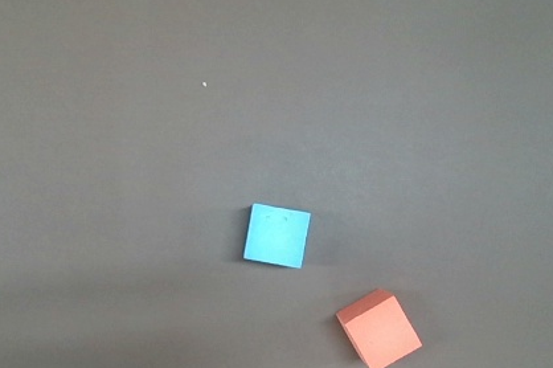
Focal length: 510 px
With the loose light blue block at (277, 234) as the fixed target, is the orange cube at (379, 328) moved down or up in the image?
Up

Which way along the image's horizontal axis does the orange cube at (379, 328) need to go to meet the loose light blue block at (277, 234)? Reply with left or right.
Left

From what you can see, is the loose light blue block at (277, 234) narrow enough to fit between fingers opened to 0.04 m? Answer yes or no.
No

